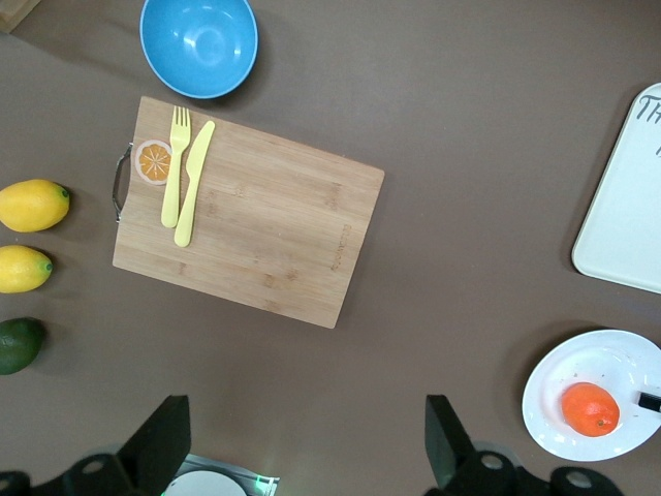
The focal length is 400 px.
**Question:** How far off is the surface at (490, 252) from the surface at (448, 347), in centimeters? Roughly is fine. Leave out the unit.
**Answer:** 16

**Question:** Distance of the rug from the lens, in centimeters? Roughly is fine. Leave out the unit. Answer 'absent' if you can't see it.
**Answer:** absent

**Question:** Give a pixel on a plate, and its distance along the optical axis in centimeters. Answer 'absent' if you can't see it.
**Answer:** (619, 362), 61 cm

